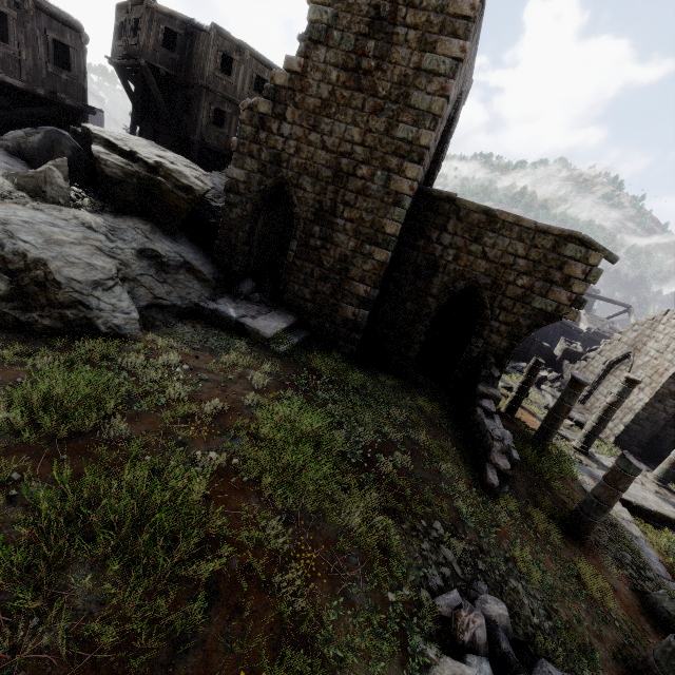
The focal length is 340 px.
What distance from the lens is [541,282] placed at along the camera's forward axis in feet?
34.2

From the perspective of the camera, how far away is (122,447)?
15.2 ft

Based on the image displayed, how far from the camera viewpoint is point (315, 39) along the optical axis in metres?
9.39

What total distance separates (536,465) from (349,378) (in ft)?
23.8

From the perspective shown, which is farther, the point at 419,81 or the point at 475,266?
the point at 475,266

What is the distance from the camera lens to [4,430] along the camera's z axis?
14.1 feet

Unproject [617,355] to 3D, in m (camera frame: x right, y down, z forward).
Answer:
(16.70, 1.10, 20.12)

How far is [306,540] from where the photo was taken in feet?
15.0

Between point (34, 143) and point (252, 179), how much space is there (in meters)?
7.10

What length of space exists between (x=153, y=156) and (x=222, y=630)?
12.9 metres

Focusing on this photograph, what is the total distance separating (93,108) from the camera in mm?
15328

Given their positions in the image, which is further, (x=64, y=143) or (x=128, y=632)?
(x=64, y=143)

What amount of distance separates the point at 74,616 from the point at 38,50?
769 inches

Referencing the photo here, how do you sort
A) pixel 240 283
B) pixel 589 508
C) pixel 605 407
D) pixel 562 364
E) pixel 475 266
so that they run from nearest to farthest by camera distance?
pixel 589 508 < pixel 475 266 < pixel 240 283 < pixel 605 407 < pixel 562 364

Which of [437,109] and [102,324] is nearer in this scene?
[102,324]

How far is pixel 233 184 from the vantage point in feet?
37.0

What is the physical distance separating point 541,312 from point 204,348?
1007 cm

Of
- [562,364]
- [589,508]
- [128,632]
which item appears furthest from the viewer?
[562,364]

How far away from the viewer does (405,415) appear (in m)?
9.51

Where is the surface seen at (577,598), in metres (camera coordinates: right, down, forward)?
(4.78, 5.20, 6.73)

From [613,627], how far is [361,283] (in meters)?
9.84

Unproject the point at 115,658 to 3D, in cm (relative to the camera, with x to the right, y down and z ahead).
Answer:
(-186, 269, 283)

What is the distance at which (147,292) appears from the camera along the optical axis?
8961 millimetres
